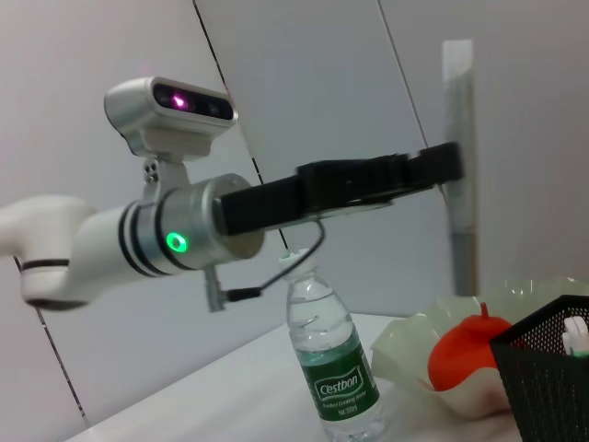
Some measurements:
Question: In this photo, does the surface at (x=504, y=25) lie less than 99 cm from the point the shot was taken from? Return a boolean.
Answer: true

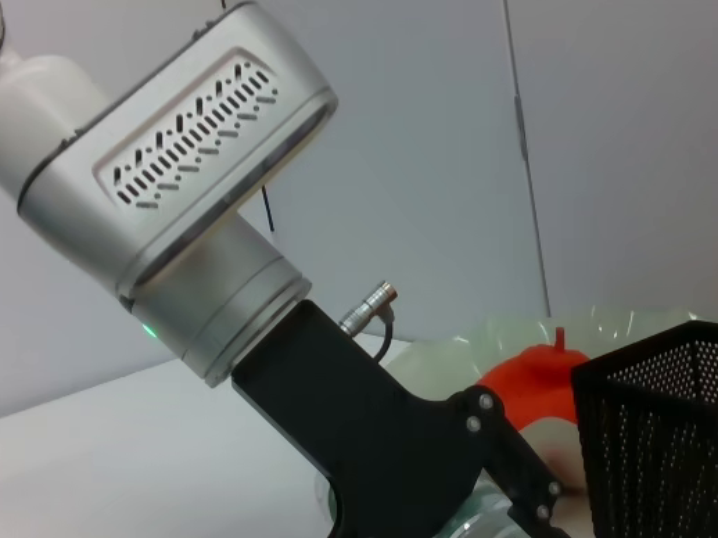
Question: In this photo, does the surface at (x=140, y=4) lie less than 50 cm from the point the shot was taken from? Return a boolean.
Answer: false

